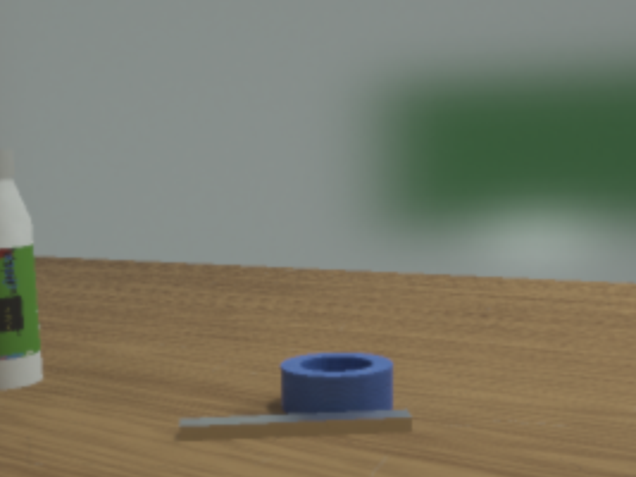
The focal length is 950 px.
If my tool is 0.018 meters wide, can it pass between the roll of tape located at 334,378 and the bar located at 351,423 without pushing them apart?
No

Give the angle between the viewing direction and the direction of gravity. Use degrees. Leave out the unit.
85

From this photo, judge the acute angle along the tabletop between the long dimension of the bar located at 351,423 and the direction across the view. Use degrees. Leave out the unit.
6

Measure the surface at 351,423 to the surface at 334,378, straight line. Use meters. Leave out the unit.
0.024

